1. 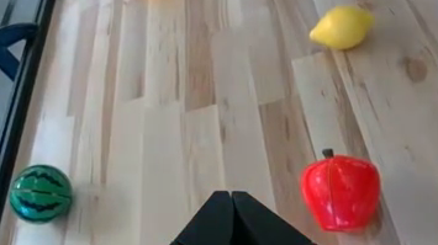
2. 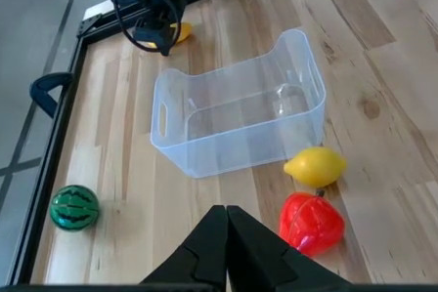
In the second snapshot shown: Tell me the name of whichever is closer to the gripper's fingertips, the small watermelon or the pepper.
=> the pepper
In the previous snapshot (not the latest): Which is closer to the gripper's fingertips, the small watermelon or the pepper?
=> the pepper
